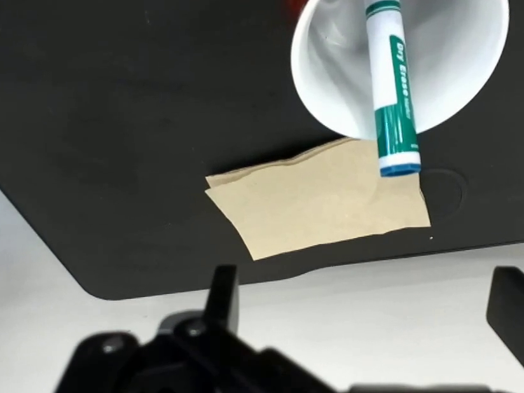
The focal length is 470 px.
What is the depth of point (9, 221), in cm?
77.5
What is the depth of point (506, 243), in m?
0.432
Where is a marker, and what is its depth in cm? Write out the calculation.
Location: (399, 154)
Edges: (372, 89), (409, 85)
Size in pixels = sqrt((409 - 372)^2 + (89 - 85)^2) = 37 px
Real size ≈ 1.6 cm
Depth = focal length * real size / size in pixels = 470 * 1.6 / 37 = 20.3 cm
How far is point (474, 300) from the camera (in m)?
0.536
